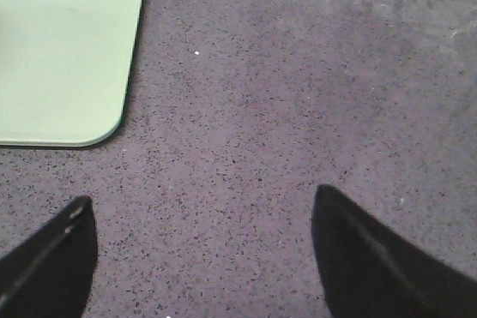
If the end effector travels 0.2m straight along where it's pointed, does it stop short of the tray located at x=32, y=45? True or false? true
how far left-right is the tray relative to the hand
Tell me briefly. Looks like 0.182m to the left.
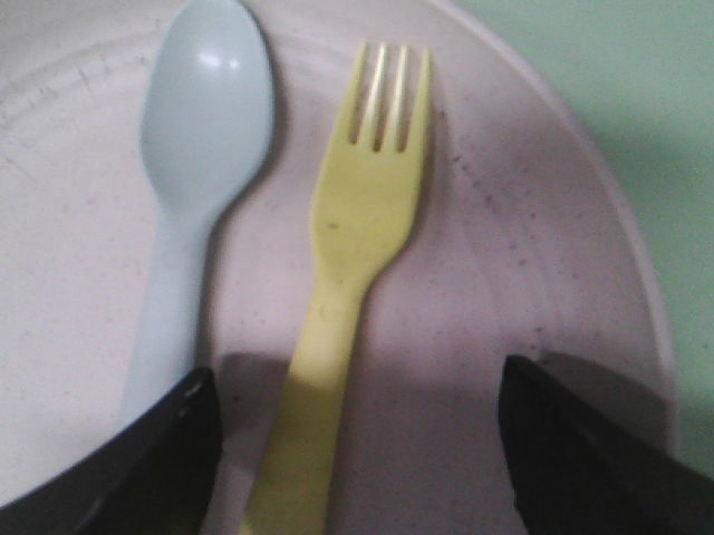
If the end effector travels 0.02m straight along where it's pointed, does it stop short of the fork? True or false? true
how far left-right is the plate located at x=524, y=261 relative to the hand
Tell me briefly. Looks like 0.038m to the right.
